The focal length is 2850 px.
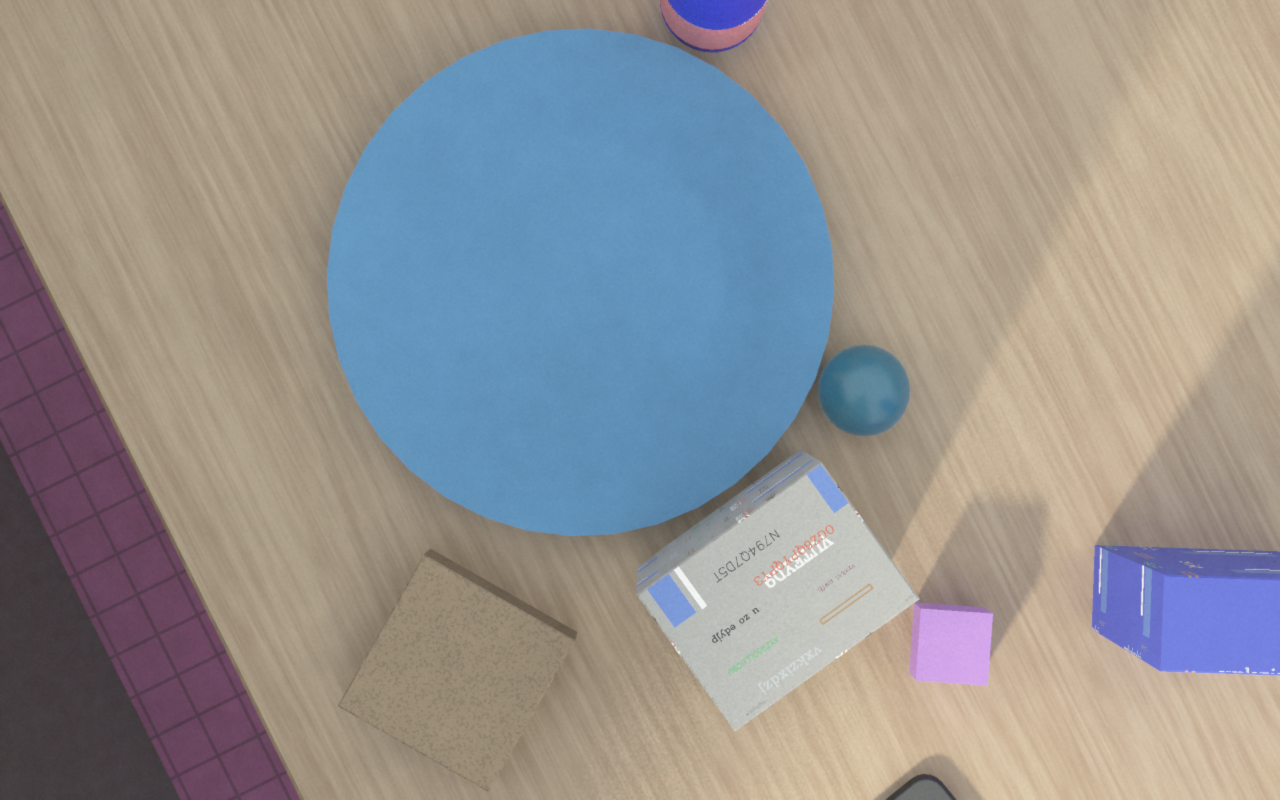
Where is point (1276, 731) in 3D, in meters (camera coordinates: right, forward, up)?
(0.301, 1.345, -0.157)

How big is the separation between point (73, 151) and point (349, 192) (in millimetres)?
137

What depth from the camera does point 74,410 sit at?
207.9 cm

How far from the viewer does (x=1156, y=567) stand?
3.946 ft

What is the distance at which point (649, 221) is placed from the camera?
133.8cm

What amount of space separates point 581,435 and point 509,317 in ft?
0.213

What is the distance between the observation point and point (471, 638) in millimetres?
1303

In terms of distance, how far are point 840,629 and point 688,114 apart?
27.7 centimetres

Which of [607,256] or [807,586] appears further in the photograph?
[607,256]

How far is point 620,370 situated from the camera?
4.394ft

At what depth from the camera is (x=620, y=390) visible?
1.339 metres

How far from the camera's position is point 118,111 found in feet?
4.403

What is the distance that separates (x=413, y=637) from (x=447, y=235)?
0.190 m

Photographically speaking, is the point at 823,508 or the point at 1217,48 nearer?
the point at 823,508

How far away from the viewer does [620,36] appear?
1316mm

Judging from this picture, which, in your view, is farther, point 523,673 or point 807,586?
point 523,673

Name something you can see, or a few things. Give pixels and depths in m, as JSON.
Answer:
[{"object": "block", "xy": [950, 643], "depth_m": 1.311}, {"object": "box", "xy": [772, 588], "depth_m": 1.183}]

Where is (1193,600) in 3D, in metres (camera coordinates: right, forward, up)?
(0.226, 1.162, -0.082)
